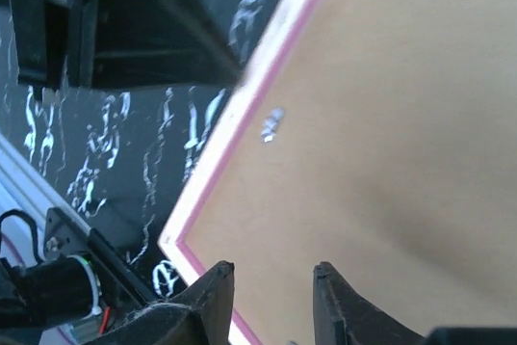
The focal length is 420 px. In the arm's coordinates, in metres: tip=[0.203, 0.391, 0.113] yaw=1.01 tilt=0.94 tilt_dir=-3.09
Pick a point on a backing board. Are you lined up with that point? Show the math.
Backing board: at (480, 131)
Where the gripper would land if it went straight down: (385, 233)
Gap right in the picture: about 0.044 m
Gap up in the picture: about 0.052 m
Picture right, in the arm's axes = (cos(yaw), sin(yaw)) = (cos(1.01), sin(1.01)) = (0.532, 0.847)
Picture up, in the arm's axes = (-sin(yaw), cos(yaw)) = (-0.847, 0.532)
Move = gap right * picture right + gap up * picture up = 0.044 * (0.532, 0.847) + 0.052 * (-0.847, 0.532) = (-0.021, 0.065) m
Target = tip + move = (0.203, 0.391) + (-0.021, 0.065) = (0.182, 0.456) m
Length of the move = sqrt((-0.021)^2 + 0.065^2) = 0.068 m
Lined up (within 0.02 m)? 0.068 >= 0.02, so no
